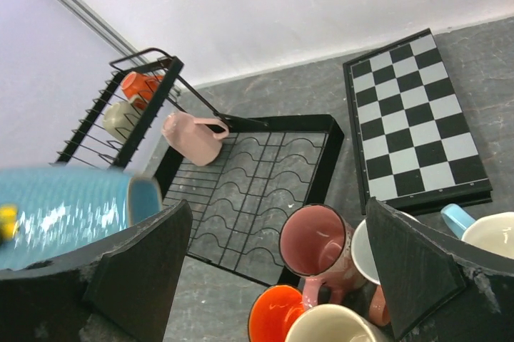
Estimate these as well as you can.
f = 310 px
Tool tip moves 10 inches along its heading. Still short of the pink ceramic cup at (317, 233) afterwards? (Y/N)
N
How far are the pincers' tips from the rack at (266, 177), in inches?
Distance is 16.7 inches.
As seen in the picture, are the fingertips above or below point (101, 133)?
In the picture, the fingertips are below point (101, 133).
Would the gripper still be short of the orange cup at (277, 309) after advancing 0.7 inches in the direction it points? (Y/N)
Y
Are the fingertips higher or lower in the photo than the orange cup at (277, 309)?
In the photo, the fingertips appear higher than the orange cup at (277, 309).
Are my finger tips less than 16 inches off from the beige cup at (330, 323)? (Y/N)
Y
